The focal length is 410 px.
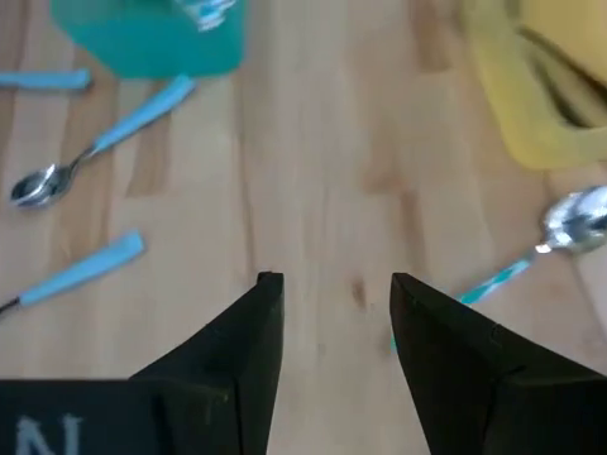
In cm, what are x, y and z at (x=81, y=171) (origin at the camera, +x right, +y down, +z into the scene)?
(-16.8, -4.3, 31.1)

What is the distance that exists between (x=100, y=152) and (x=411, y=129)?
236 millimetres

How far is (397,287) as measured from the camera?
103 mm

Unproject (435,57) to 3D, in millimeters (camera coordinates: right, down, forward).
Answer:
(104, -134, 320)

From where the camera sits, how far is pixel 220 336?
71 mm

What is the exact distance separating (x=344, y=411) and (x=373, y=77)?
0.240m

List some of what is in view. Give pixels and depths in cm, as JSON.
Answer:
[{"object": "yellow bin", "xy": [576, 95], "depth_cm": 30.0}]

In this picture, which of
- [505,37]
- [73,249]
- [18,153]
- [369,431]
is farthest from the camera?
[18,153]

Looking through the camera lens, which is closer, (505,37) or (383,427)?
(383,427)

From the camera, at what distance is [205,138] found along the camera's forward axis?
312 millimetres

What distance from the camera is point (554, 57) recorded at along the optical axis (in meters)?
0.311

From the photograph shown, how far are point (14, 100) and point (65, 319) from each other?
191 millimetres

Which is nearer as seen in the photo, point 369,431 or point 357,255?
point 369,431

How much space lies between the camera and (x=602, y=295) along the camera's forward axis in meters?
0.258

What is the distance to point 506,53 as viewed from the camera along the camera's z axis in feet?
0.888

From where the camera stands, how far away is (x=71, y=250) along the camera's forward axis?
0.956 ft

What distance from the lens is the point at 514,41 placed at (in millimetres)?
260

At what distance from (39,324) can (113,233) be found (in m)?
0.076
